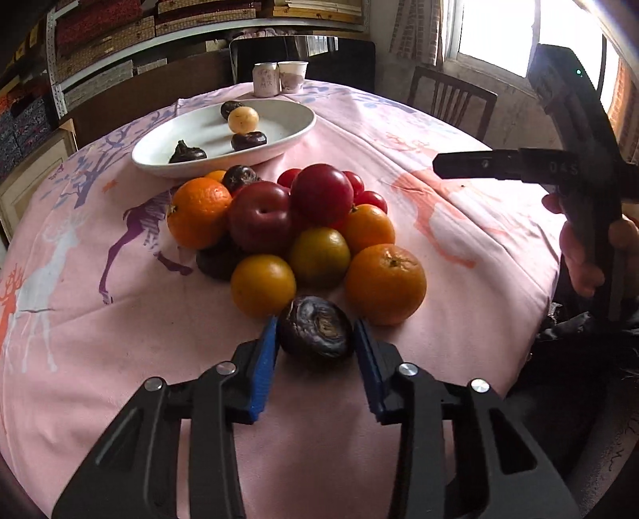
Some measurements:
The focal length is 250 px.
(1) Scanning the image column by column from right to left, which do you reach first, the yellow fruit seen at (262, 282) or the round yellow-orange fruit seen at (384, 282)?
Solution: The round yellow-orange fruit
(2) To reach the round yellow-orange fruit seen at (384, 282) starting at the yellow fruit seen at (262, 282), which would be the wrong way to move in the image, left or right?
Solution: Left
